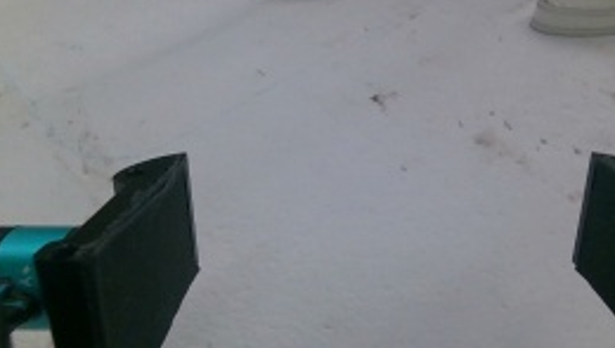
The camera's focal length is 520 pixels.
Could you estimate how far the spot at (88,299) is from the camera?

around 2.7 inches

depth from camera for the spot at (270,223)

around 7.5 inches

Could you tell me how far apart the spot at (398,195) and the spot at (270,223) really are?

around 2.0 inches

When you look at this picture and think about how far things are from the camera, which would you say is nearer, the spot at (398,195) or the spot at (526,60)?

the spot at (398,195)

